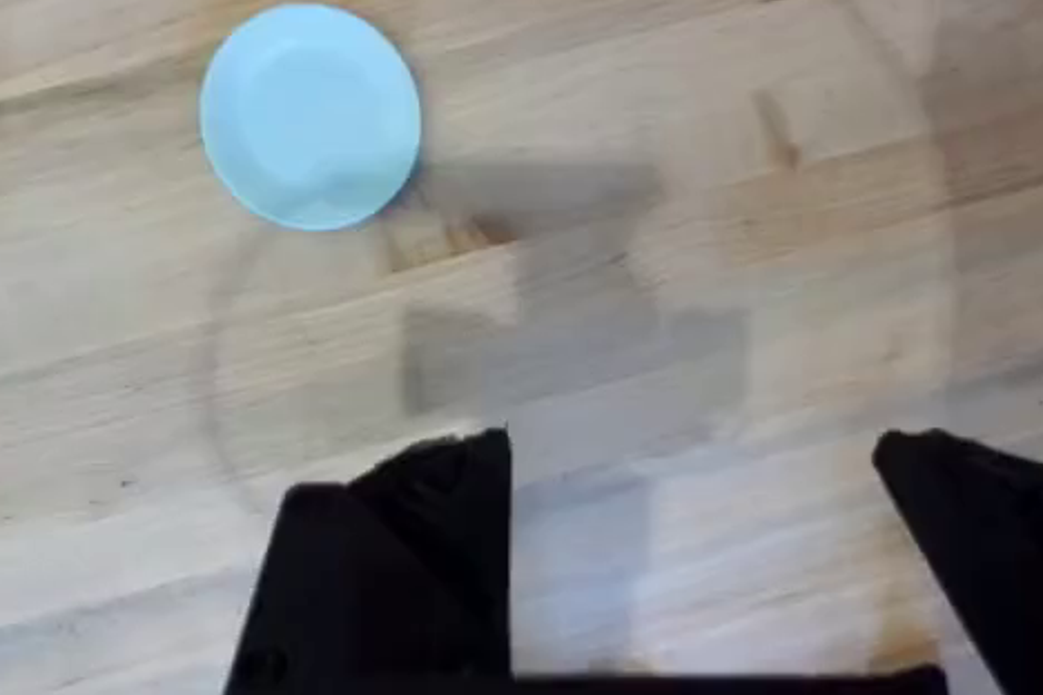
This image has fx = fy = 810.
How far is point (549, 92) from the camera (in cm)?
44.2
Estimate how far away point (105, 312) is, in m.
0.45
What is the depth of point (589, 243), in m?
0.46
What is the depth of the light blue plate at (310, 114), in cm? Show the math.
Physical size ≈ 11.4 cm
Edges: (201, 116), (420, 116)
Size in pixels = 420 - 201 = 219 px
Distance = focal length × physical size / size in pixels = 810 × 11.4 / 219 = 42.2 cm
